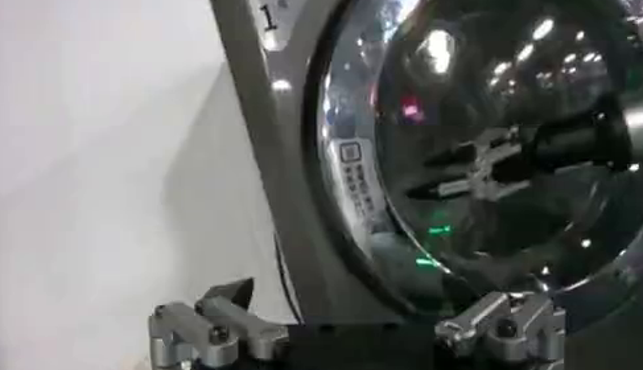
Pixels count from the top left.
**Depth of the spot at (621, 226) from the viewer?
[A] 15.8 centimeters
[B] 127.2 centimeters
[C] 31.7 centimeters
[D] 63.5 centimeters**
D

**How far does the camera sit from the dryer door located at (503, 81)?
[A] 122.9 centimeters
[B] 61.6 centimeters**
B

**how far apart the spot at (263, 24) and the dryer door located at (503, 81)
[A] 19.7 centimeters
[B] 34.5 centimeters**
B

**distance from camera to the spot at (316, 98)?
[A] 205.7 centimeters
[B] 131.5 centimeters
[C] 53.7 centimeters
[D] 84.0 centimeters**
C

